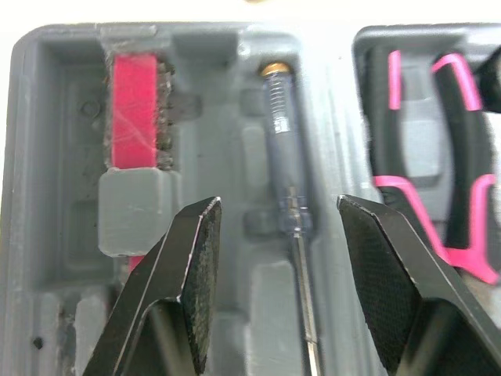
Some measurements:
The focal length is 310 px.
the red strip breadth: 1.7 cm
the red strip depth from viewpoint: 12.4 cm
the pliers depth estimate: 12.5 cm
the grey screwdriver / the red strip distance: 6.4 cm
